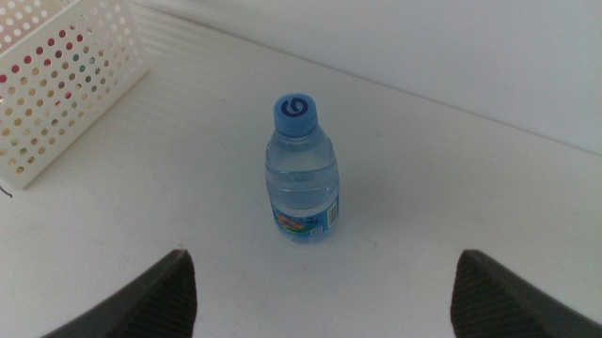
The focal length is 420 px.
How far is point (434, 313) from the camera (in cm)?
38.1
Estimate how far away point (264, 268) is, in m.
0.41
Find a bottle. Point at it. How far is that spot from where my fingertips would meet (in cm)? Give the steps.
Where the fingertips would meet: pixel (324, 281), depth ≈ 11.9 cm
Bottle: pixel (302, 170), depth ≈ 32.6 cm
Forward = object depth - fingertip depth = 32.6 - 11.9 = 20.7 cm
Right of the fingertips ≈ -0.5 cm
Down from the fingertips ≈ -3.0 cm
Distance = √(forward² + right² + down²) = √(20.7² + (-0.5)² + (-3.0)²) = 20.9 cm
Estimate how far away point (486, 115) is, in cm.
52.8
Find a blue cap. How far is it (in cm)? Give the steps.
Location: (295, 115)
Edge pixels: (295, 93), (295, 136)
Span in pixels = 136 - 93 = 43 px
Actual span ≈ 3.0 cm
Distance from the camera = focal length × actual span / span in pixels = 420 × 3.0 / 43 = 29.3 cm
